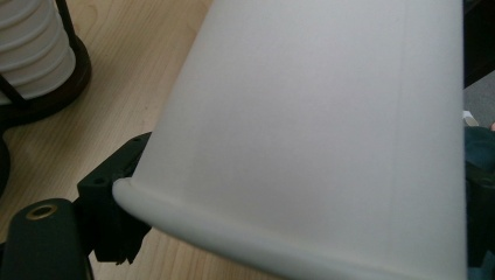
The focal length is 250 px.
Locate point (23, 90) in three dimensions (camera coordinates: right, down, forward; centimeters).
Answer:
(-15.4, -3.4, 17.4)

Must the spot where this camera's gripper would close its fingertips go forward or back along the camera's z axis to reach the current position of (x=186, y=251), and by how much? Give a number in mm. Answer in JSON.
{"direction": "forward", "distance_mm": 57}

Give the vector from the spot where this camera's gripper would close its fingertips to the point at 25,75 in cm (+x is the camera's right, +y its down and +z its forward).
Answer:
(-15.7, -5.0, 5.3)

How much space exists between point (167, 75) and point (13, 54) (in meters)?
0.11

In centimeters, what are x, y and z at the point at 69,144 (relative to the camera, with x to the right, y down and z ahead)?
(-13.1, 0.3, 18.5)

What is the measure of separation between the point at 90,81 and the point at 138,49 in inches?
2.19

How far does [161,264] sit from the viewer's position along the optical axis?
0.535 ft

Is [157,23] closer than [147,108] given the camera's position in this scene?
No

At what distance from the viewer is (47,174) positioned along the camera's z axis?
17.2cm

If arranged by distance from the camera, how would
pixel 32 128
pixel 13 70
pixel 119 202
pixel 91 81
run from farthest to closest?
pixel 91 81 → pixel 32 128 → pixel 13 70 → pixel 119 202

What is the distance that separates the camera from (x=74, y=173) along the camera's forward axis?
17.7cm

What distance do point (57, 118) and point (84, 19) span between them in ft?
0.39

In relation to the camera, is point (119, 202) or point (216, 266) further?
point (216, 266)

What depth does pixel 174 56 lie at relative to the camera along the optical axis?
0.25m

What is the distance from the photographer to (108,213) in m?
0.06

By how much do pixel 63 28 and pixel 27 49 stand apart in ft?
0.13

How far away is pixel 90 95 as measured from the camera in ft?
0.69

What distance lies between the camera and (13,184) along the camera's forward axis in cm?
16.4

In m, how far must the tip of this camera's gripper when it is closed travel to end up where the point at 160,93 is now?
0.15

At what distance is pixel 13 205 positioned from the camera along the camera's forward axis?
0.520 ft

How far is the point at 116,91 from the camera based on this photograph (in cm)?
21.7

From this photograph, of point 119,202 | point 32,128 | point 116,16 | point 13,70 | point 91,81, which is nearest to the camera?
point 119,202

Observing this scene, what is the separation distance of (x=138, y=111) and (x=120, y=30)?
0.329 feet

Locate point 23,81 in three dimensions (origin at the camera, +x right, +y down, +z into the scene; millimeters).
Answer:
(-149, -39, 168)

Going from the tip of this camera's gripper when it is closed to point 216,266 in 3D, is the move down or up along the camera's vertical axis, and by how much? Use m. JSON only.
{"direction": "down", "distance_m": 0.078}

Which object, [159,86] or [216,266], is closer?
[216,266]

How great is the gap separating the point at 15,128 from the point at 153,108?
0.313ft
